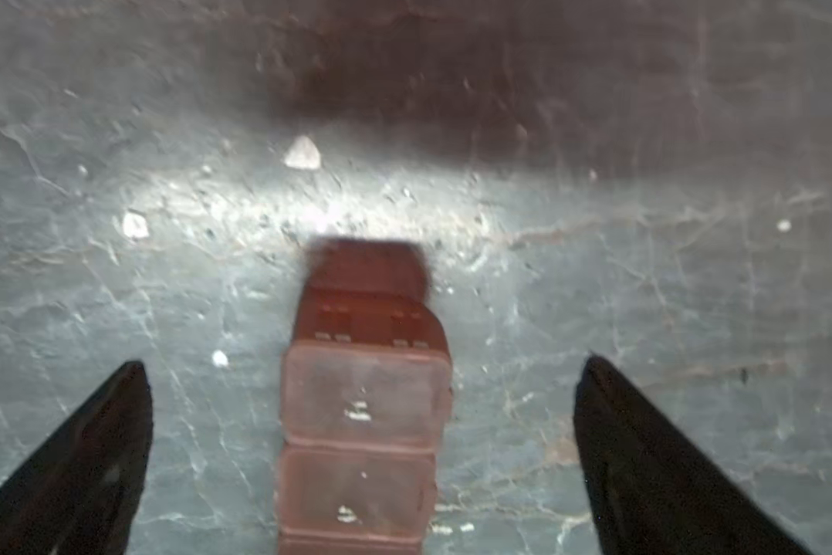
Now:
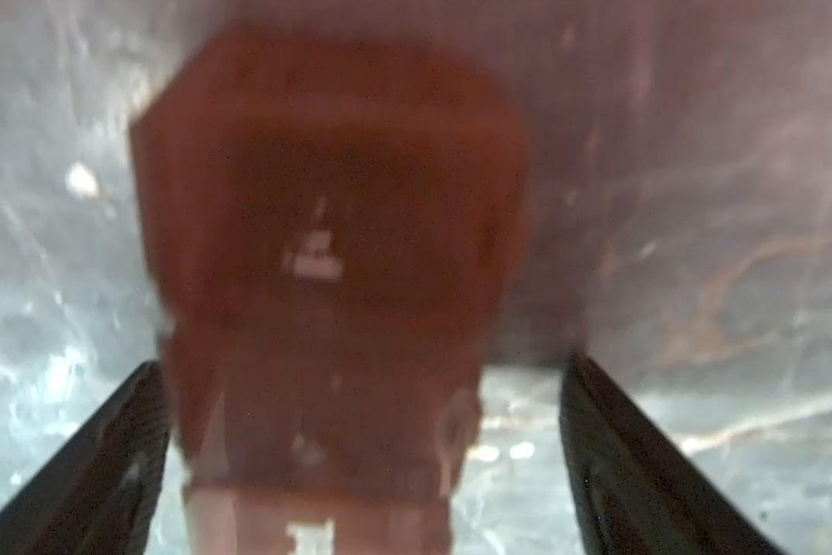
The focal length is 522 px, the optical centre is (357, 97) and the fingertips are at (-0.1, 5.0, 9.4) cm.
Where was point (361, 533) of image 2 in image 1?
out of view
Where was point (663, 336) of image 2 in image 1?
[543, 449]
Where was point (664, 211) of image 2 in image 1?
[534, 376]
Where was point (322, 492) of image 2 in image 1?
[352, 539]
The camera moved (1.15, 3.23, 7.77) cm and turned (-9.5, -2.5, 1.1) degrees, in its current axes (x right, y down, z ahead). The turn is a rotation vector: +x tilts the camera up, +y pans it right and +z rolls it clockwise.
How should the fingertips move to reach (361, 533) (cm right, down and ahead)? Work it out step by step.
Same point in image 1: out of view, so can't triangulate
Depth ≈ 7.5 cm
Right of the camera ≈ 0.1 cm
Down from the camera ≈ 5.9 cm
From the fingertips = (right, down, depth) − fingertips = (0.1, 5.9, 7.5) − (-0.1, 5.0, 9.4) = (0.2, 0.9, -1.9) cm
Between the fingers? yes
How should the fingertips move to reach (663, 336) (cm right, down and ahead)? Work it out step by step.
Same point in image 1: (543, 449)
Lens distortion: small
With the camera's turn undone = (543, 449) rotated by (9.5, 2.5, -1.1) degrees = (557, 336)
Shift in x = 557 − 663 = -106 px
Pixels from centre = 557 − 357 = 200 px
Depth = (focal length × move right − pixels from centre × move ahead) / shift = (522 × 1.15 − 200 × 7.77) / (-106) = (600.3 − 1554) / (-106) = -953.7 / (-106) = 9.0 cm
Right of the camera ≈ 5.3 cm
Down from the camera ≈ 3.9 cm
From the fingertips = (right, down, depth) − fingertips = (5.3, 3.9, 9.0) − (-0.1, 5.0, 9.4) = (5.4, -1.1, -0.4) cm
Between the fingers? no
